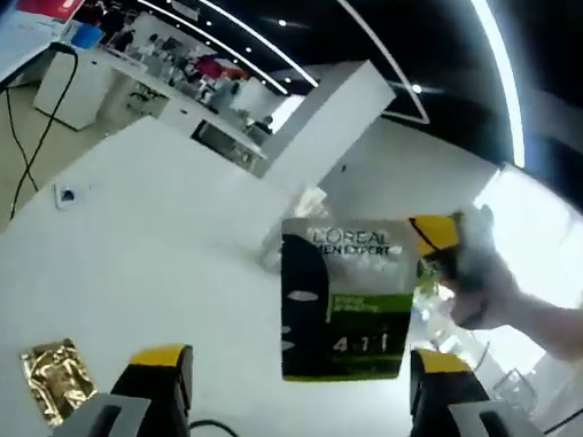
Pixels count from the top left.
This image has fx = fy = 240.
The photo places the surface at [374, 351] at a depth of 0.1 m.
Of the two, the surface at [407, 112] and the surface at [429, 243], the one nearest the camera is the surface at [429, 243].
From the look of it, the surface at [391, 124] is 3.4 m from the camera.
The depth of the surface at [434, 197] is 2.5 m.
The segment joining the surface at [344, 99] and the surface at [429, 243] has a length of 2.9 m.
